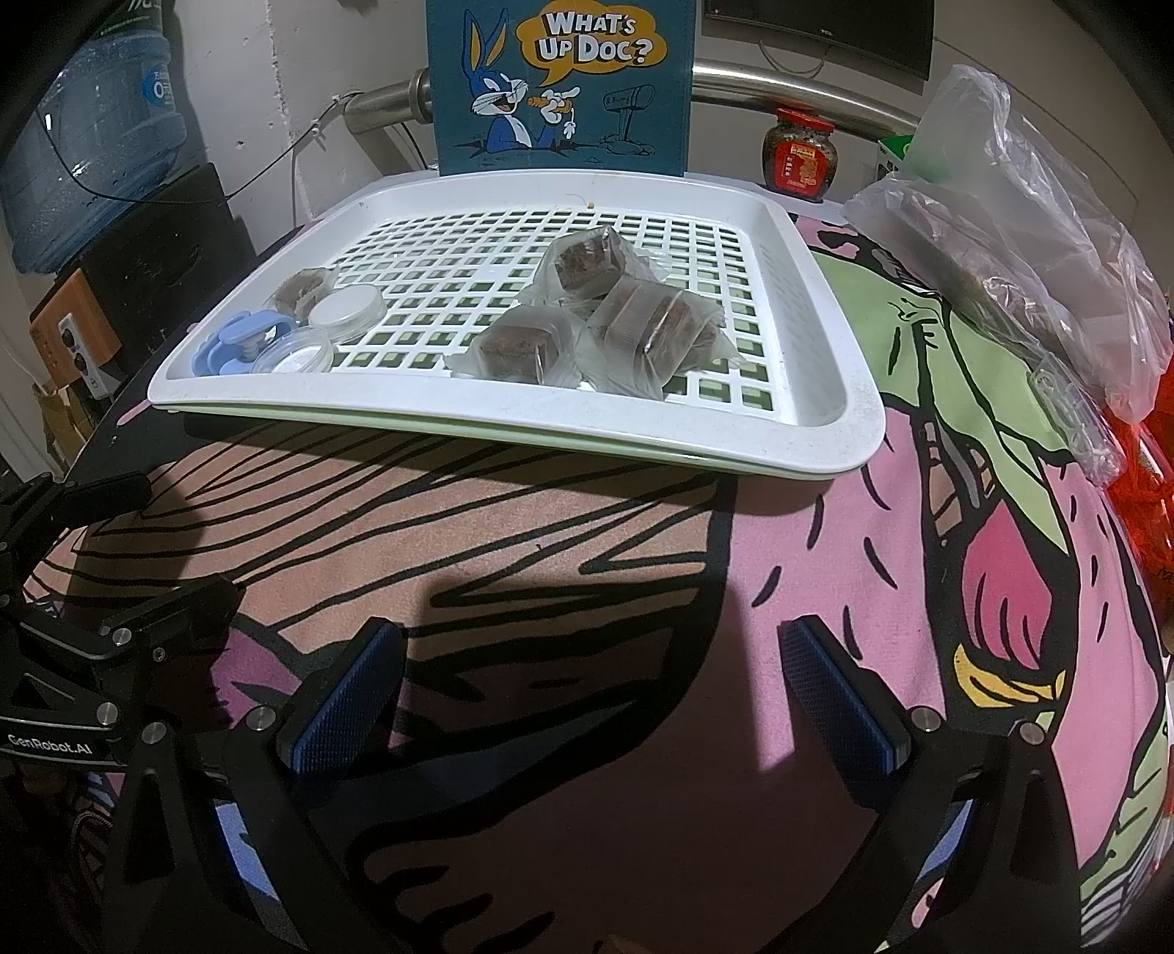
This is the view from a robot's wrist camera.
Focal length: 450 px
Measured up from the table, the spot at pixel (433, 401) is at 4 cm.
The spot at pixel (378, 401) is 4 cm above the table.
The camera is 11 cm above the table.
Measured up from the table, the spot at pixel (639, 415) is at 4 cm.
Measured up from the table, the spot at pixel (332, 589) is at 0 cm.
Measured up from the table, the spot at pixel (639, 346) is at 4 cm.
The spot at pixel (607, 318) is 4 cm above the table.
